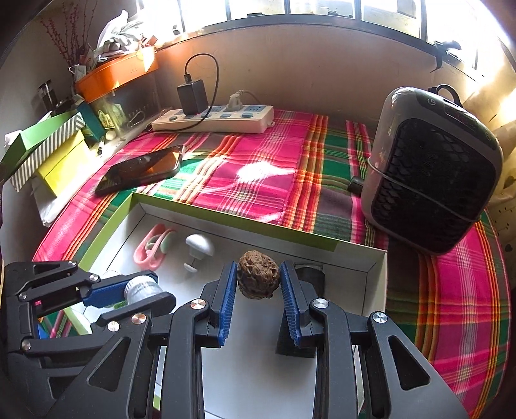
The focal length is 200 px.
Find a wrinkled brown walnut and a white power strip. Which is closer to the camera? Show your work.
Wrinkled brown walnut: at (257, 271), depth ≈ 11.0 cm
White power strip: at (253, 118), depth ≈ 29.0 cm
Compare the depths: 11.0 < 29.0
Closer to the camera: wrinkled brown walnut
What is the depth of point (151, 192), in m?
0.233
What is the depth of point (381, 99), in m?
0.287
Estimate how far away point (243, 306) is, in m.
0.136
